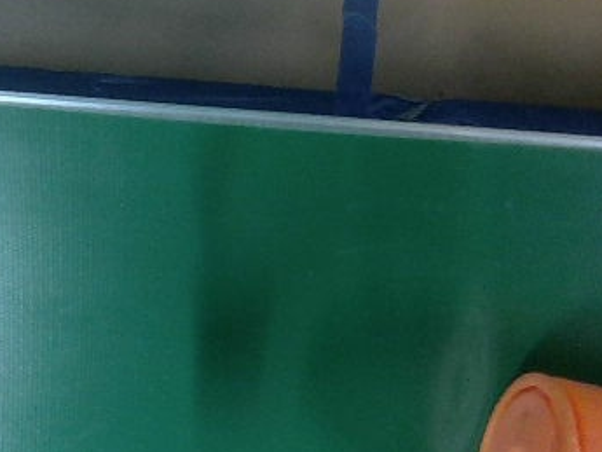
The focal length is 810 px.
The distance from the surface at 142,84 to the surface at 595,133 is 0.13 meters.
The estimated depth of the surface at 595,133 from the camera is 0.24 meters.
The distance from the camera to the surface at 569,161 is 0.18 meters.
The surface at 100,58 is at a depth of 0.23 meters.
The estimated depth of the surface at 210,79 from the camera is 0.24 meters.
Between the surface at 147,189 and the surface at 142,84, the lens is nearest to the surface at 147,189.
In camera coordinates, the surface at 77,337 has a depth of 0.18 meters.
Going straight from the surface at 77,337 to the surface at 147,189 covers 0.04 meters.
